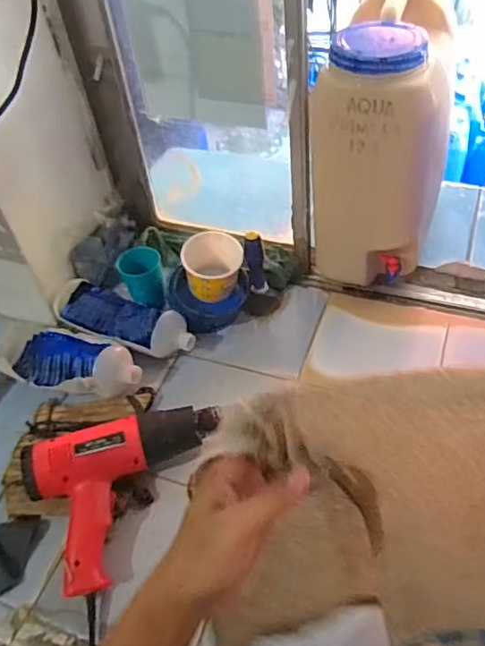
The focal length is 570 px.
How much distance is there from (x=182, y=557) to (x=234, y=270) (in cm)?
57.0

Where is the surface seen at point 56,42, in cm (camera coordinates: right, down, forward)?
(-26.8, -41.4, 81.4)

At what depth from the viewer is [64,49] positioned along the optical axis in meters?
0.830

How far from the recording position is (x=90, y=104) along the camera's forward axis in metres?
0.895

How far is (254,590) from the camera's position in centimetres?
50.3

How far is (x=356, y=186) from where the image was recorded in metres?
0.803

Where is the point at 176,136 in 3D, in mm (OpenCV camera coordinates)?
(-105, -309, 908)

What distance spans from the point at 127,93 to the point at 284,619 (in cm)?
76.0

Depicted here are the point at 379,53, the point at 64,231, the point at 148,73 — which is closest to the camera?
the point at 379,53

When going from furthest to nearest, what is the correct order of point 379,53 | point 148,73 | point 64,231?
point 64,231, point 148,73, point 379,53

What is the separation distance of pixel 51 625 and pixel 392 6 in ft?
2.890

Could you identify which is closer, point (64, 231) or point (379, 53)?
point (379, 53)

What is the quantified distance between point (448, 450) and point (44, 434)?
60.5 cm

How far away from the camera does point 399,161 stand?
74.5 cm

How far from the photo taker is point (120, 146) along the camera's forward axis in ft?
3.133

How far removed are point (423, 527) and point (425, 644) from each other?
0.167 metres

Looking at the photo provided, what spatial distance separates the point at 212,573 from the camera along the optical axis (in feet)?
1.204

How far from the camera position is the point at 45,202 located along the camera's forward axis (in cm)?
89.2

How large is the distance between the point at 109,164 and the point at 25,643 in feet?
2.318

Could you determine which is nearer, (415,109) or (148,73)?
(415,109)

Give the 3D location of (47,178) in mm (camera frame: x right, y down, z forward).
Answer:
(-300, -231, 883)

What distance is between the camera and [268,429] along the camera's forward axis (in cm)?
40.1
